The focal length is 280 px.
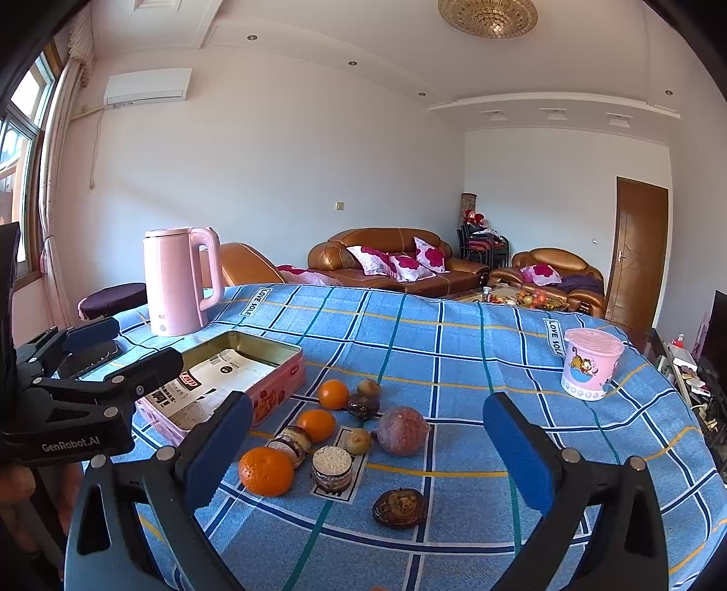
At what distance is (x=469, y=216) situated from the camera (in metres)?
3.881

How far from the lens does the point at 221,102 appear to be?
167.7 cm

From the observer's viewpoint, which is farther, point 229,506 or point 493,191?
point 493,191

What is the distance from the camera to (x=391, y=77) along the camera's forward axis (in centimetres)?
245.3

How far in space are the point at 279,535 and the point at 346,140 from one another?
10.528 ft

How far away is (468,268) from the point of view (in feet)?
10.963

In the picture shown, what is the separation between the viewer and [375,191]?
307.0cm

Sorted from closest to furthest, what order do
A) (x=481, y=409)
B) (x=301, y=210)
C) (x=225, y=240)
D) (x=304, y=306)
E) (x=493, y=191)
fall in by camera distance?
(x=481, y=409) → (x=304, y=306) → (x=225, y=240) → (x=301, y=210) → (x=493, y=191)

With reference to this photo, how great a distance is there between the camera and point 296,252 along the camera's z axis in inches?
104.30

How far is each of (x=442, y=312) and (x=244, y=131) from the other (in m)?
2.481

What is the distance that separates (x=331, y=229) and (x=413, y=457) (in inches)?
111.36

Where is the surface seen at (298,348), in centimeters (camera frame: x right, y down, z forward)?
(-8.9, 4.7, 35.8)

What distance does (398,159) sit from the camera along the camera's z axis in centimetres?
315.8

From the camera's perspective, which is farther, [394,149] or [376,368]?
[394,149]

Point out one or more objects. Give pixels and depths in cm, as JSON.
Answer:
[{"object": "dark round pastry", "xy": [400, 508], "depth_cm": 16.6}, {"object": "pink cartoon cup", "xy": [591, 371], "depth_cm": 28.6}, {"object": "reddish round fruit", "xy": [402, 431], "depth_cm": 23.0}]

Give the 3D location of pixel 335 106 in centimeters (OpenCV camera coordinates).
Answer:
(-33.7, -223.2, 239.5)

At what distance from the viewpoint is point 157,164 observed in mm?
1534

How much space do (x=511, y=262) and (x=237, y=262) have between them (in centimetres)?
356.1
